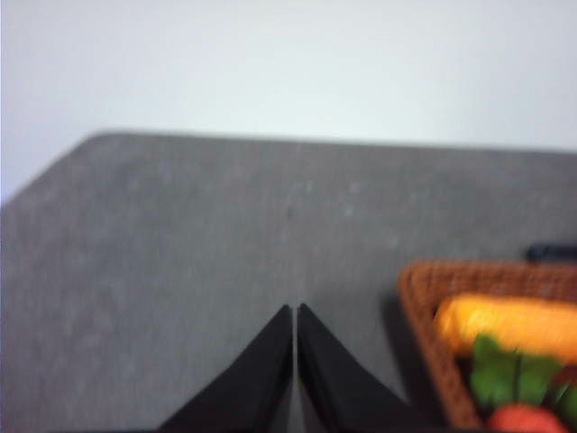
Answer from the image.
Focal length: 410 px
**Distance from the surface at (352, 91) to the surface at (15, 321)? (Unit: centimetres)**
59.9 cm.

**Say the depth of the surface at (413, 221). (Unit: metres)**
0.521 m.

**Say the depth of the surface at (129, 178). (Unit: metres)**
0.580 m.

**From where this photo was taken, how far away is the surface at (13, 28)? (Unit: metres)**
0.657 m.

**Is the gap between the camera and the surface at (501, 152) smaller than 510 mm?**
No.

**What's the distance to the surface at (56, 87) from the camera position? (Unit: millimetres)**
704 mm.

